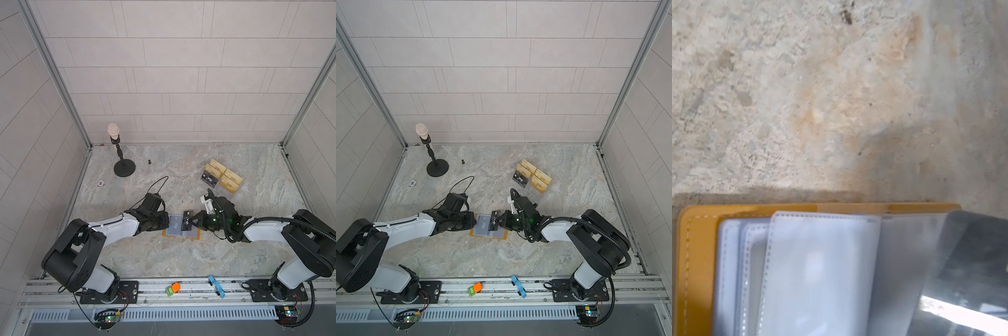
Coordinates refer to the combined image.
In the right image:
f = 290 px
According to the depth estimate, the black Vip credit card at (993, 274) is 0.13 meters from the camera.
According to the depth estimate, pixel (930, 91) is 0.18 meters from the camera.
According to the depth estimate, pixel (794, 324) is 0.11 meters from the camera.
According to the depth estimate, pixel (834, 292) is 0.12 meters from the camera.
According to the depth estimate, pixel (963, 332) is 0.13 meters from the camera.
